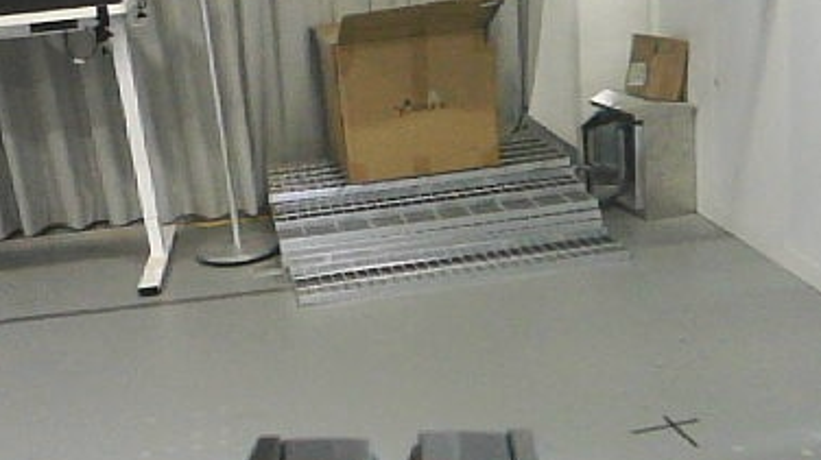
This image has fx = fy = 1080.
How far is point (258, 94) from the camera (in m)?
3.81
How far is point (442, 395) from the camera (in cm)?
235.1
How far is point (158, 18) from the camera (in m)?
3.66
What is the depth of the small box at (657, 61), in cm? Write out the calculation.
Real size ≈ 18.9 cm
Edges: (654, 99), (660, 39)
Apparent size = √((660 − 654)² + (99 − 39)²) = 60 px
Depth = focal length × real size / apparent size = 1080 × 18.9 / 60 = 340.2 cm
